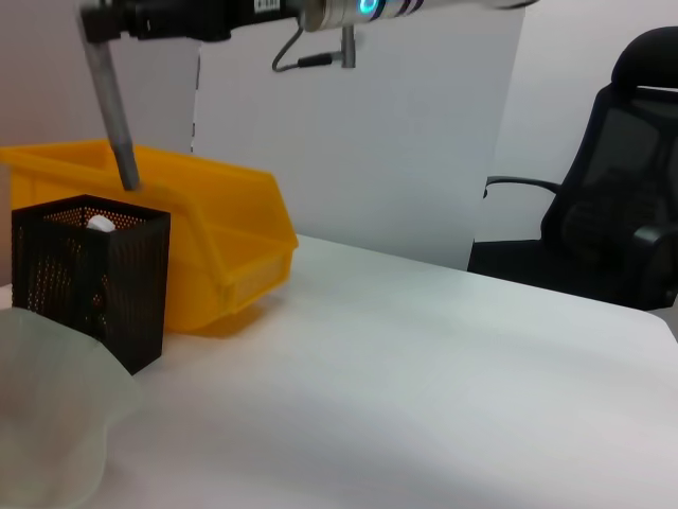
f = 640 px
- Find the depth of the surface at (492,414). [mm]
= 468
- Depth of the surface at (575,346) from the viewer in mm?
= 619
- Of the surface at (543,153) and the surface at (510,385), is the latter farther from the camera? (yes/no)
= no
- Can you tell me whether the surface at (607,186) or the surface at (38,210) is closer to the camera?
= surface at (38,210)
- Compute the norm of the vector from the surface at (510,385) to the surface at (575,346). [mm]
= 137
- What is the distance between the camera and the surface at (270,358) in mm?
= 500
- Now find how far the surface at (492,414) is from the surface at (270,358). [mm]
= 170
